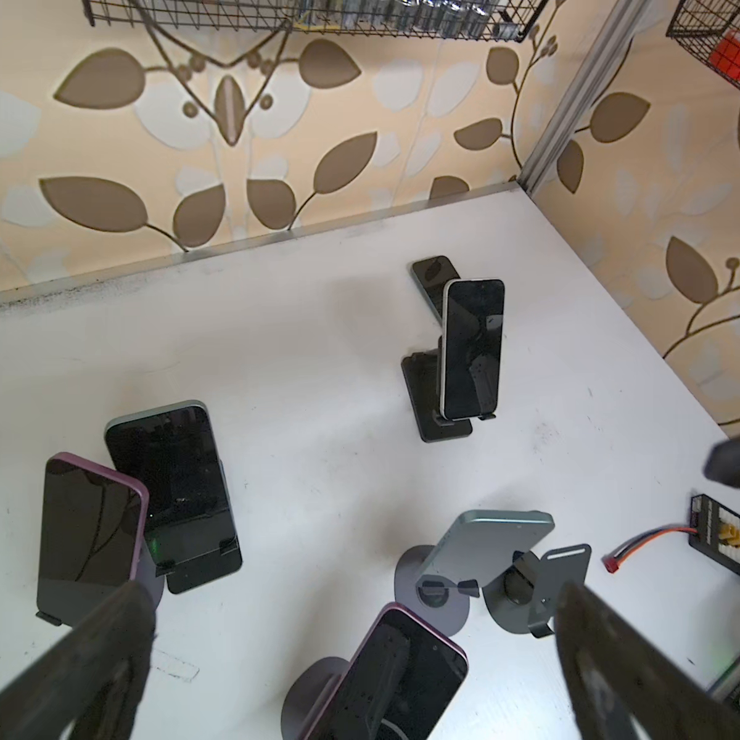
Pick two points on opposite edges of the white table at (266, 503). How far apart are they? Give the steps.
Physical size ~ 49.0 cm
Endpoints: (236, 253), (289, 685)
Size in pixels = sqrt((289 - 236)**2 + (685 - 253)**2) = 435 px
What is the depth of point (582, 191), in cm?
77.4
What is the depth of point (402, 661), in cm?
29.3
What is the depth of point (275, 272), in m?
0.60
